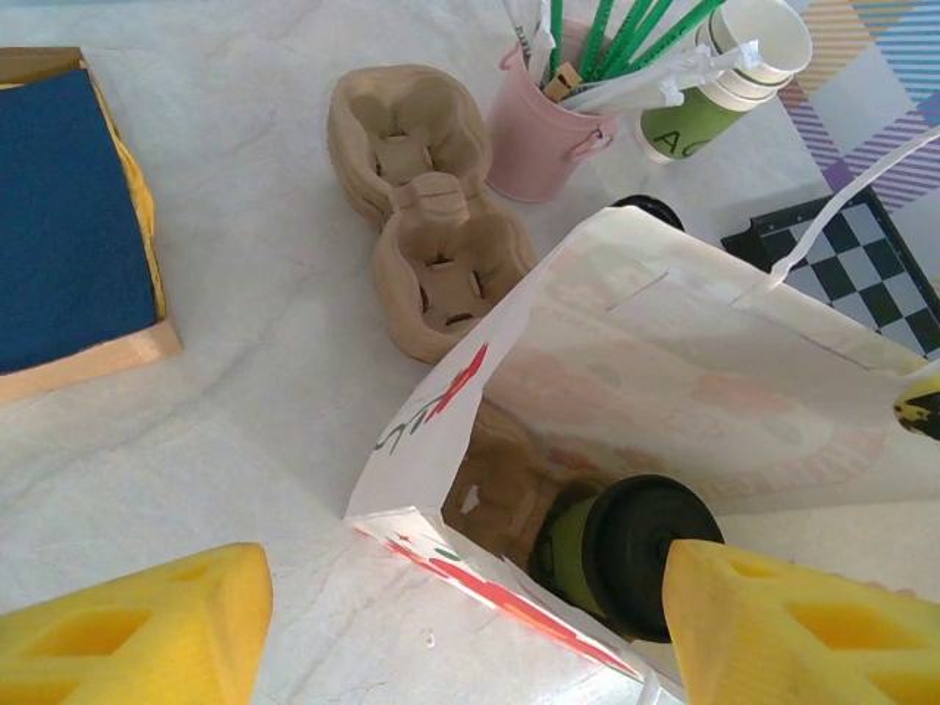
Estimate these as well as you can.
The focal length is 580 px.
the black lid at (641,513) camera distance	31.2 centimetres
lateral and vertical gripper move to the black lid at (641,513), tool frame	Right: 9.7 centimetres, down: 14.2 centimetres
